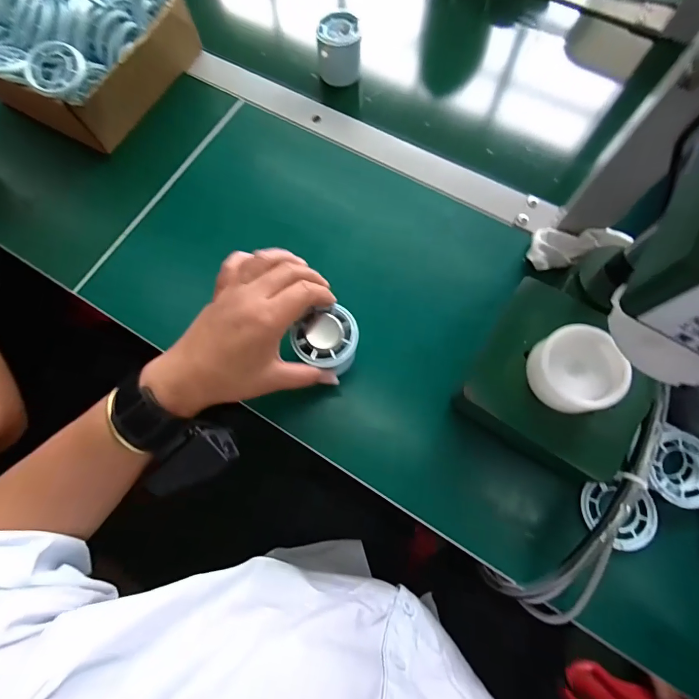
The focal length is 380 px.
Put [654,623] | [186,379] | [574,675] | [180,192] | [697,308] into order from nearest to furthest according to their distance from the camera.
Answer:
[697,308], [186,379], [654,623], [180,192], [574,675]

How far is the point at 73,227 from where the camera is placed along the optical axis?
1.479ft

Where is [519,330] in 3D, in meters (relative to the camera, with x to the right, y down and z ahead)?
(0.140, -0.016, 0.317)

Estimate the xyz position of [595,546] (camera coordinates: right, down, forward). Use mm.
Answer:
(182, 145, 286)

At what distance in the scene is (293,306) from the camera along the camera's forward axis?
0.920 ft

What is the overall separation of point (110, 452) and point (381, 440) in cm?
24.1

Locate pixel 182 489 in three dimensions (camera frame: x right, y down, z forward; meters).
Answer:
(-0.164, 0.137, 0.374)

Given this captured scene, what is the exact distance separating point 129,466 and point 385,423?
236 millimetres

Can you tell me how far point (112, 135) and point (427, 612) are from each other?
1.927 ft

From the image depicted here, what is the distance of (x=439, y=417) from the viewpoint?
388 millimetres

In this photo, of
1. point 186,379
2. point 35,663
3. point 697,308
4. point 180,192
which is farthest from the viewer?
point 180,192

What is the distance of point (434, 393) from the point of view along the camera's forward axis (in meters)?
0.391

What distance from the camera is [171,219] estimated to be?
1.417 feet

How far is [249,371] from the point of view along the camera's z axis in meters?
0.278

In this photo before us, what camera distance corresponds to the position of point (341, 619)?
0.269m

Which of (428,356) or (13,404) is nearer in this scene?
(428,356)

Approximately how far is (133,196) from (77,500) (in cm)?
34.7

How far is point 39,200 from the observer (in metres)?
0.455

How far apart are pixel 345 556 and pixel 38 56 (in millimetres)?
606

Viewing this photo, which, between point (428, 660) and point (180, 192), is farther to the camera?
point (180, 192)

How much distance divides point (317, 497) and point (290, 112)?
457 millimetres

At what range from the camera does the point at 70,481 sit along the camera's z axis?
0.283 m
